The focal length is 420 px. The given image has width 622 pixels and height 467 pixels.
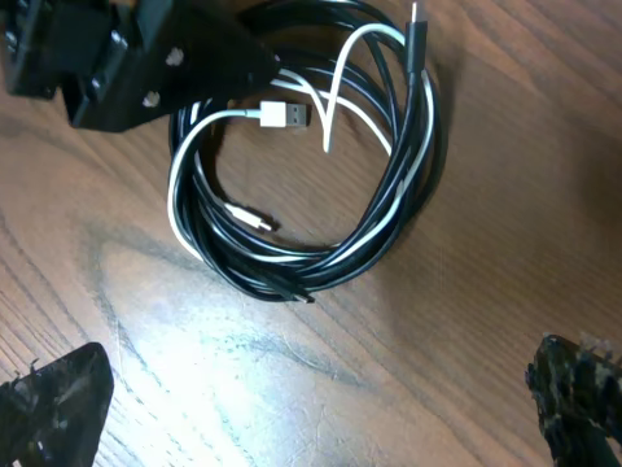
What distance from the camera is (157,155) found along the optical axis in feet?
0.82

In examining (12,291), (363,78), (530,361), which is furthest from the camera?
(12,291)

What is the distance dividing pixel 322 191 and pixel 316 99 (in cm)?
5.1

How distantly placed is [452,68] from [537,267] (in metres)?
0.12

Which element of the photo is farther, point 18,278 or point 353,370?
point 18,278

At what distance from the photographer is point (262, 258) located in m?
0.22

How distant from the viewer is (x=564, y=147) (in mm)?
219

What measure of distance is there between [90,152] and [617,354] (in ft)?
1.02

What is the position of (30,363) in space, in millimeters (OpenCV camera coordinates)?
(-166, 77, 247)

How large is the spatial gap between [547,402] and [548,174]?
16.3cm

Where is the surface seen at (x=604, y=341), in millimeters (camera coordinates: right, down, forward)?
(145, 53, 205)

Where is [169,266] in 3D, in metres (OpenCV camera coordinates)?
(-0.081, 0.019, 0.242)

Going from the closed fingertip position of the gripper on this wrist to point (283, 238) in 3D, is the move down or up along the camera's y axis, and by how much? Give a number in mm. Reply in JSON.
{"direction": "up", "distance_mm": 32}

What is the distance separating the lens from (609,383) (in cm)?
7.2

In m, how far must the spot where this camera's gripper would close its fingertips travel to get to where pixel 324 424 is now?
0.14

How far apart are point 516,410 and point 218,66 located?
0.21m

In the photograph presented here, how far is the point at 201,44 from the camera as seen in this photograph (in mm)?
160

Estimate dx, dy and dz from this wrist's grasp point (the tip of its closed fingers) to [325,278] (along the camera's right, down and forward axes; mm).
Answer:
(8, -11, 122)

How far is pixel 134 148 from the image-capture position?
0.832 ft

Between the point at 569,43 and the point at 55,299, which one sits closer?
the point at 569,43

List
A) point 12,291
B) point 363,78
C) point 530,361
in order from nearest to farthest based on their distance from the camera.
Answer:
point 530,361 → point 363,78 → point 12,291

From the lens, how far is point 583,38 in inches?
8.85

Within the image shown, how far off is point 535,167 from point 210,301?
19.0 cm

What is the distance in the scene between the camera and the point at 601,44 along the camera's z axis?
223 mm

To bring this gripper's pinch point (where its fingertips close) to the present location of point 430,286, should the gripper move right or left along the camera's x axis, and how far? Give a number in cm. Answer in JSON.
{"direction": "right", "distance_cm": 6.3}

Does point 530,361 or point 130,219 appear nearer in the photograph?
point 530,361

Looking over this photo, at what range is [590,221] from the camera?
213mm
